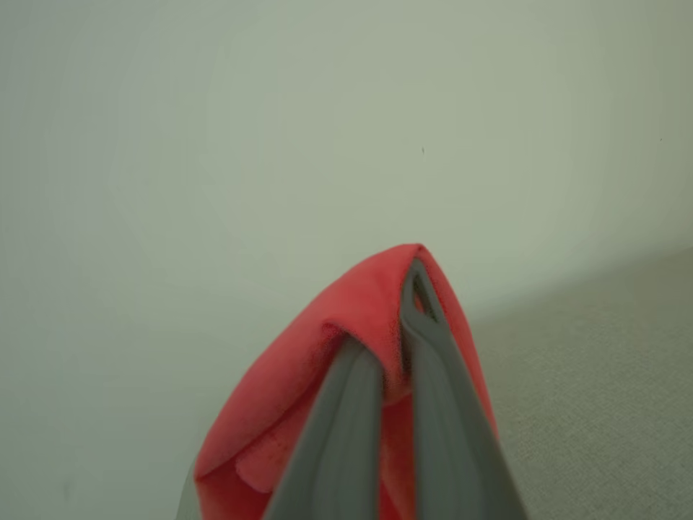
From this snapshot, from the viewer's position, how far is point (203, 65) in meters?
0.340

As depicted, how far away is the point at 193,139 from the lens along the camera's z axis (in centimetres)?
36.0

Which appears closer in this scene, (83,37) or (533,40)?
(83,37)

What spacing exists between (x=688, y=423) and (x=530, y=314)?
6.45 inches

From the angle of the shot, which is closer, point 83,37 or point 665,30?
point 83,37

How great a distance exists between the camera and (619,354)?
29.9cm

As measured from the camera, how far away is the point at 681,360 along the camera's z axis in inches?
10.89

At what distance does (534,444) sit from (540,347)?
0.108m

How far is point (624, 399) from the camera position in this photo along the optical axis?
0.851 feet

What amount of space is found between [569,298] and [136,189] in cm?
47.3

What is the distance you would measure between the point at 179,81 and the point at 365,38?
187mm

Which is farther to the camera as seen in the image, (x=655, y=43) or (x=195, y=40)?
(x=655, y=43)

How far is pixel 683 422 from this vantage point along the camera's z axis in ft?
0.765

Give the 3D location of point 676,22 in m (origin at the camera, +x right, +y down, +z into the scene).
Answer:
(0.436, -0.317, 0.413)

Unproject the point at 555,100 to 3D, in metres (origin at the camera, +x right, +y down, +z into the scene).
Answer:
(0.276, -0.212, 0.443)

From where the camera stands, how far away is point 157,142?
0.354m

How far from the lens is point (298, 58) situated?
35.6cm

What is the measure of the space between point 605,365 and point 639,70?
16.74 inches

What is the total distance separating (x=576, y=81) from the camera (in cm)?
43.7

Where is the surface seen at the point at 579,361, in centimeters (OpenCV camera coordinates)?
(20.9, 9.1, 30.2)

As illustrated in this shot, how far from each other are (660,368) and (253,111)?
441 mm
